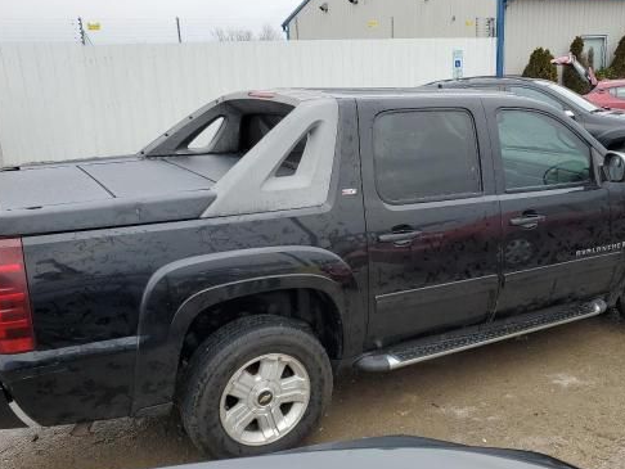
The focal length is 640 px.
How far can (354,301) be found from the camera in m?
3.24

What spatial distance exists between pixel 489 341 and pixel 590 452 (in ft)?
2.68

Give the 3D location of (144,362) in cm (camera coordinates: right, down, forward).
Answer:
(-73, 56, 281)

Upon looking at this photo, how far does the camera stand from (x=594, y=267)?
4.01 m

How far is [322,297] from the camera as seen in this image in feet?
10.7

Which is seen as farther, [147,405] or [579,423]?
[579,423]

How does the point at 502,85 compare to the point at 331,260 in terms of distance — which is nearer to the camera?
the point at 331,260

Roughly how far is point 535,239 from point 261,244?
5.67 ft

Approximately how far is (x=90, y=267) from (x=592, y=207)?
9.75 ft

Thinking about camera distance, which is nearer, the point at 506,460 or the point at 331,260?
the point at 506,460

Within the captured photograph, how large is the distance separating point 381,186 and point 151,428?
74.0 inches

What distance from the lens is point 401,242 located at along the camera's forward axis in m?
3.30

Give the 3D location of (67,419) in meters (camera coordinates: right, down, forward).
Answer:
(-1.06, 0.80, 2.79)

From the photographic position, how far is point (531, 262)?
12.3 feet

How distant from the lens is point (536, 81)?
1018cm

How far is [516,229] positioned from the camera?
3648 millimetres

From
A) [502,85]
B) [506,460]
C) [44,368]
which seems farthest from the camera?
[502,85]

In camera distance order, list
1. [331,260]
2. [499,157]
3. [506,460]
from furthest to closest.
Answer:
[499,157], [331,260], [506,460]

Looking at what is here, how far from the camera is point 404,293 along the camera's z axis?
337cm

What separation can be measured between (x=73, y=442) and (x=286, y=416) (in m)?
1.23

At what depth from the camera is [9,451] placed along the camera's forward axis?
11.3 ft

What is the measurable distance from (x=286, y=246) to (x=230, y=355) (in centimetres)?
57

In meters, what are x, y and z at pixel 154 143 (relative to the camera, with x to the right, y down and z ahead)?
(-1.07, -0.62, 4.44)
